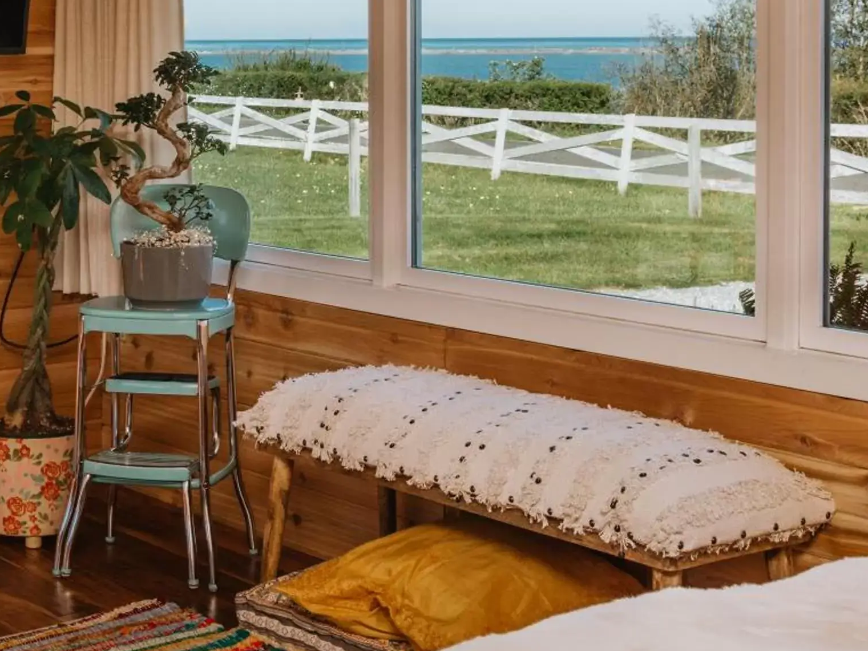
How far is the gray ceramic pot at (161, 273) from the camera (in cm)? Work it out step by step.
Edge pixels: (121, 273), (211, 273)
True span ≈ 22.6 cm
Apparent span = 211 - 121 = 90 px
Focal length ≈ 1630 px
Distance from the camera = focal length · true span / apparent span = 1630 · 22.6 / 90 = 409.3 cm
